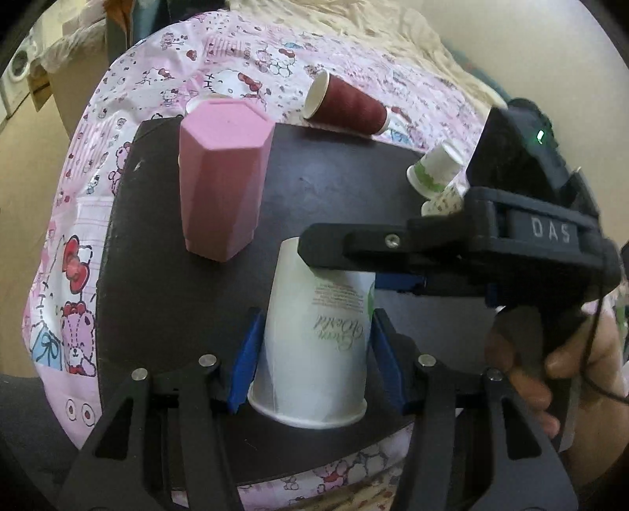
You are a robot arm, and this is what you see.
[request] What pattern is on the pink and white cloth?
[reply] It is printed with Hello Kitty style cartoon characters and bows.
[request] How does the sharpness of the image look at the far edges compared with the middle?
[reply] The middle is fairly clear, while the far edges look softer and are bent by the wide-angle lens.
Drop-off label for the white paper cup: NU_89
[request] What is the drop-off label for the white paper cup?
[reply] NU_89
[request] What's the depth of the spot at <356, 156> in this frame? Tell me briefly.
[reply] I'd estimate 33.0 cm.
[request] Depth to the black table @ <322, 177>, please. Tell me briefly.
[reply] Depth: 28.5 cm.
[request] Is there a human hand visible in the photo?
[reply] Yes, at the right edge.
